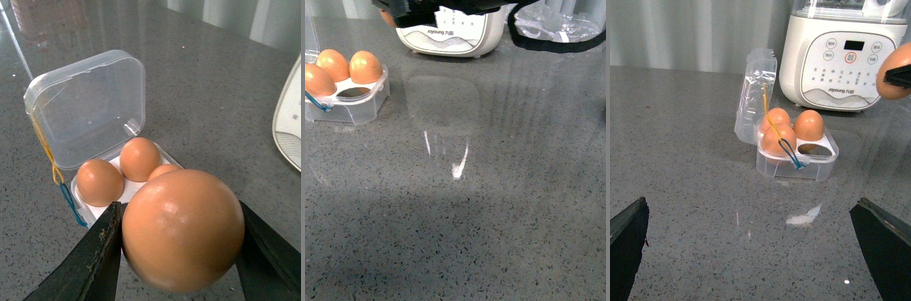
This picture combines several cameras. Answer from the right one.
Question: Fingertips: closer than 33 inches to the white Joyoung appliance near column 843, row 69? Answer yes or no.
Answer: yes

